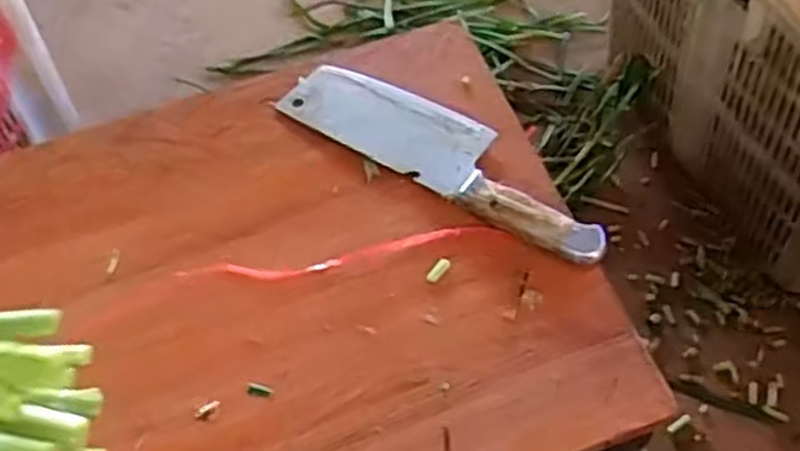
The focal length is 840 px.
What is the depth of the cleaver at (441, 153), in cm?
63.6
